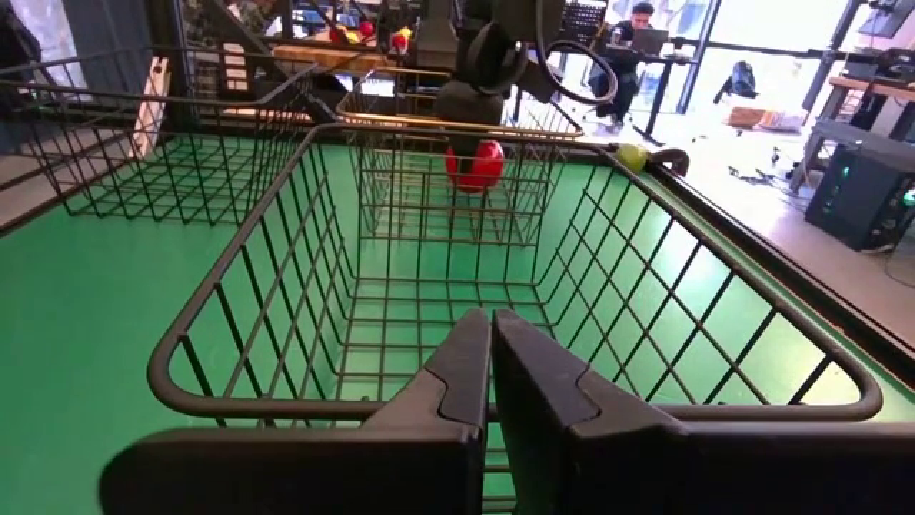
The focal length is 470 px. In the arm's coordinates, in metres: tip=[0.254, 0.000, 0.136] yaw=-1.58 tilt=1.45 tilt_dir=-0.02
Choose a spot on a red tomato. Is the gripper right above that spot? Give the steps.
Red tomato: pixel (478, 179)
Going straight down, the gripper lands: below the image
Offset right in the image ≈ 0.023 m
Offset up in the image ≈ 0.410 m
Image right, in the arm's axes = (cos(yaw), sin(yaw)) = (cos(-1.58), sin(-1.58)) = (-0.009, -1.000)
Image up, in the arm's axes = (-sin(yaw), cos(yaw)) = (1.000, -0.009)
Move = offset right × image right + offset up × image up = 0.023 × (-0.009, -1.000) + 0.410 × (1.000, -0.009) = (0.410, -0.027) m
Goal = tip + move = (0.254, 0.000) + (0.410, -0.027) = (0.664, -0.027) m
Length of the move = √(0.410² + (-0.027)²) = 0.411 m
Lined up (within 0.02 m)? 0.411 ≥ 0.02, so no
